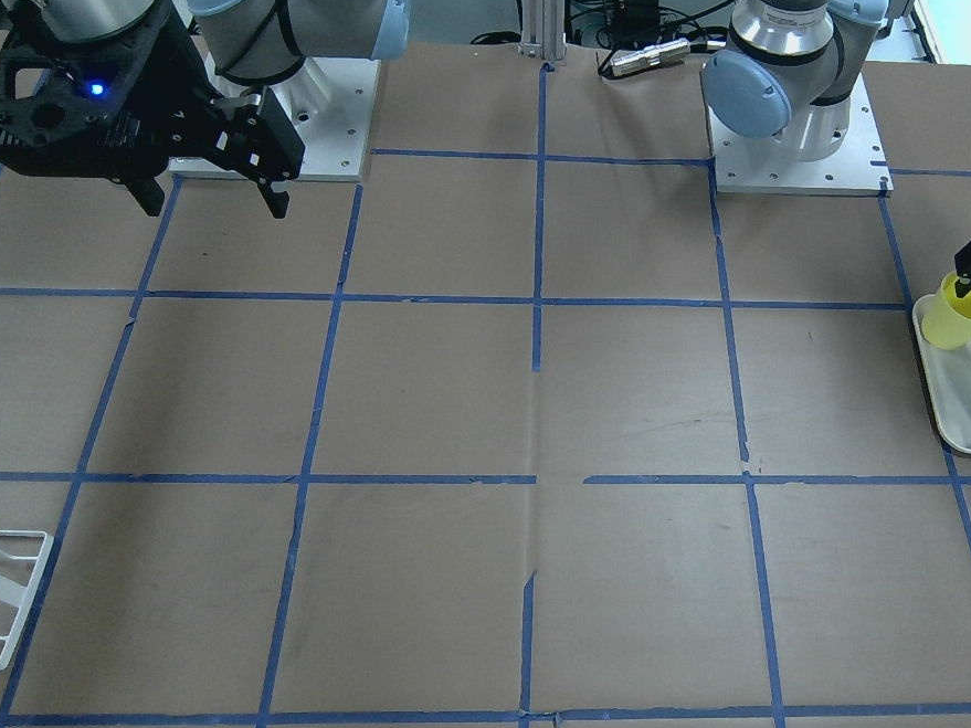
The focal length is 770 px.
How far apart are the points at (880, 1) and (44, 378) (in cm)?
107.8
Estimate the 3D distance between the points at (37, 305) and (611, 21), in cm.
176.5
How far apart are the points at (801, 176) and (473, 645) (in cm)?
75.1
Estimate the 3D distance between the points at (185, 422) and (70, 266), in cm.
28.2
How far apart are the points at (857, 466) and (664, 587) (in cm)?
26.7
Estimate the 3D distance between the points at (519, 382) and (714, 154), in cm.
45.1
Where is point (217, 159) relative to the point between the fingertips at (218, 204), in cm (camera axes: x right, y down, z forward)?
3.2, -1.6, -6.7
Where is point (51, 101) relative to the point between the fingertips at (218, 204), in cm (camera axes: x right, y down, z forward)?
0.1, -1.6, -17.4
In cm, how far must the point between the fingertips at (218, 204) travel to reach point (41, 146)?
18.1
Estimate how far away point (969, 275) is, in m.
0.873
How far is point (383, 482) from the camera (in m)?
0.843
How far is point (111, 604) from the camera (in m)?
0.767
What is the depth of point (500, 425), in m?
0.882
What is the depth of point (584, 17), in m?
2.277
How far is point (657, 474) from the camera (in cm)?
86.2
